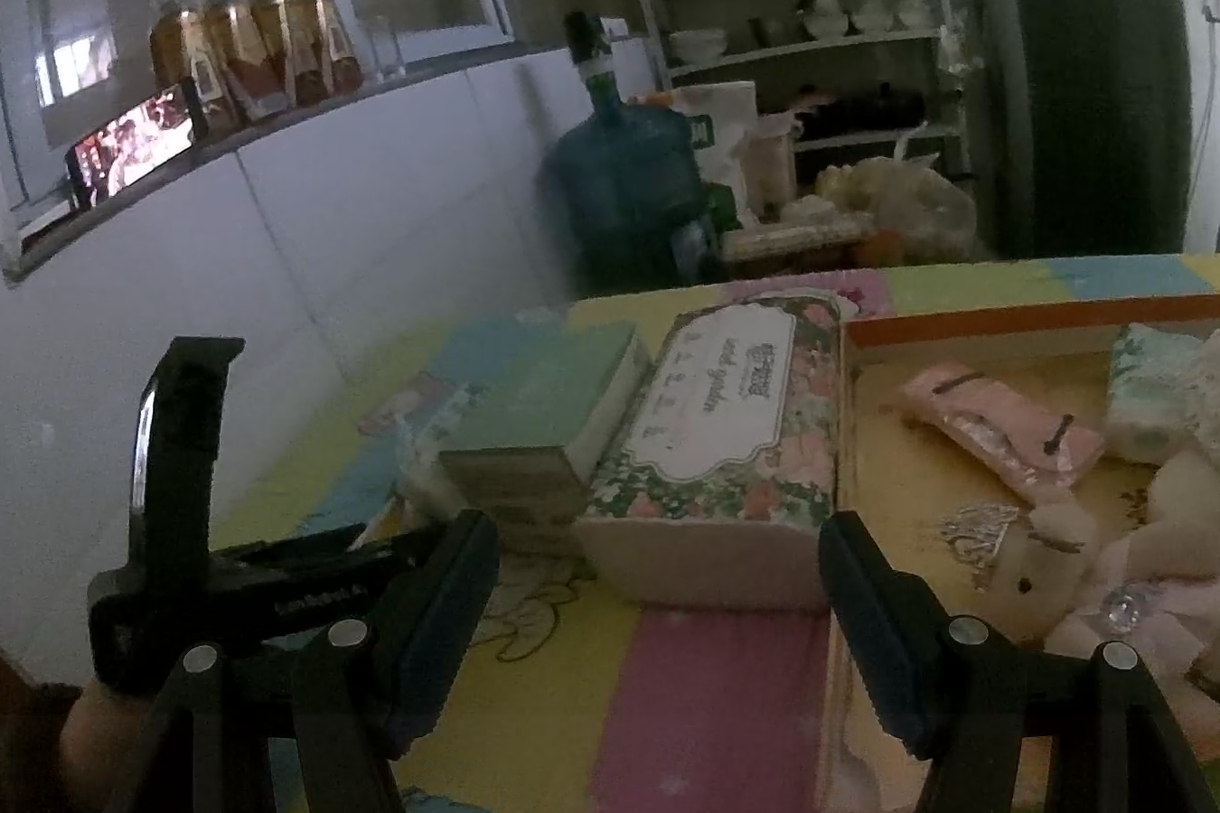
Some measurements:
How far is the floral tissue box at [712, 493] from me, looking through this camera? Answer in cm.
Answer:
16.7
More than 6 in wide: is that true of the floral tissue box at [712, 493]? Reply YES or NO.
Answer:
NO
